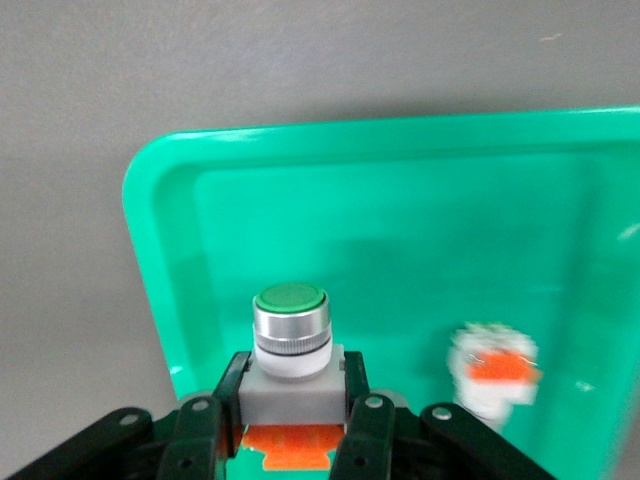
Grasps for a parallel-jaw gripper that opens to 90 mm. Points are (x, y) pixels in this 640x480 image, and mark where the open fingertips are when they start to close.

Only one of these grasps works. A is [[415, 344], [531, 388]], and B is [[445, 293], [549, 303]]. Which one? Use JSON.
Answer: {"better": "A", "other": "misses"}

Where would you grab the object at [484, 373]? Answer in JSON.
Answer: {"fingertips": [[469, 409], [493, 311]]}

